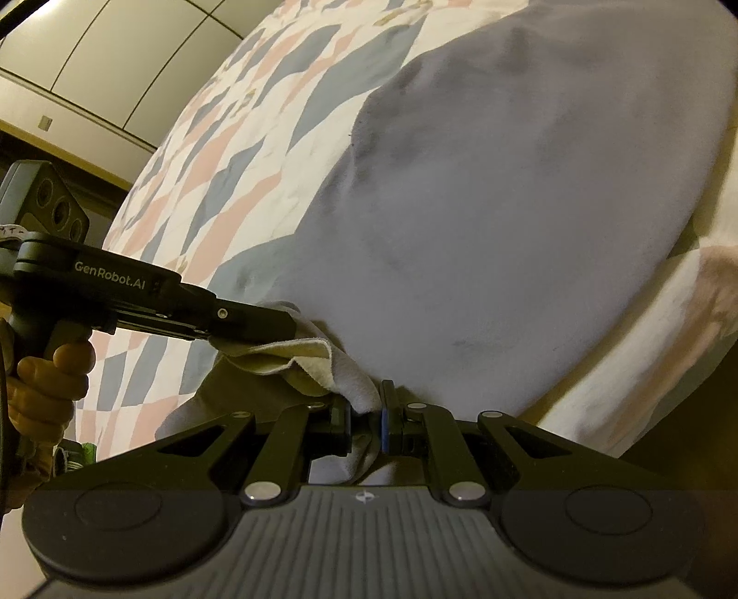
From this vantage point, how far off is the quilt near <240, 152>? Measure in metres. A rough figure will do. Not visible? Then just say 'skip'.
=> 0.46
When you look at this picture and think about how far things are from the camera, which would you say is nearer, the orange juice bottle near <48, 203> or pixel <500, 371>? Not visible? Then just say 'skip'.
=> skip
